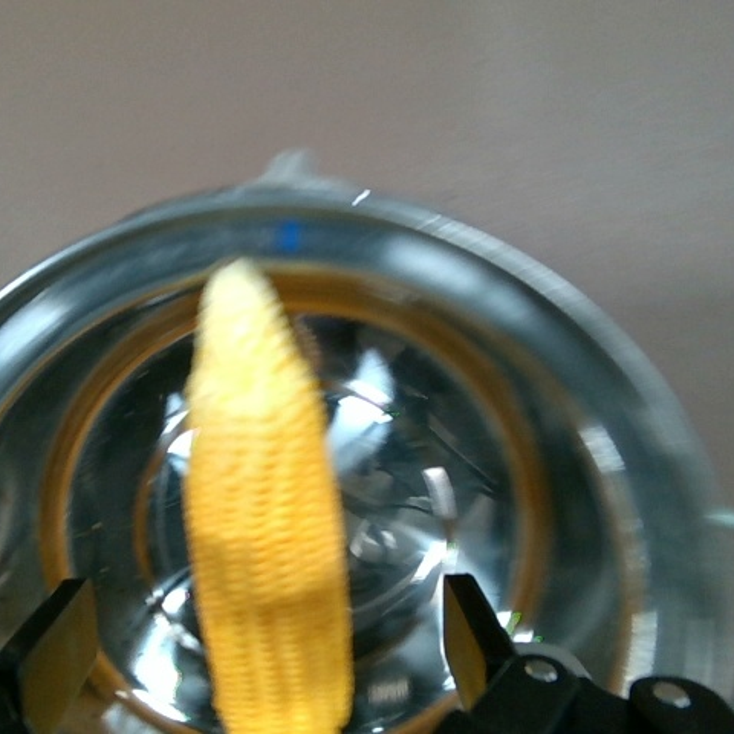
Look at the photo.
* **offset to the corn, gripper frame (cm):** left 0.3; up 0.9; forward 1.7
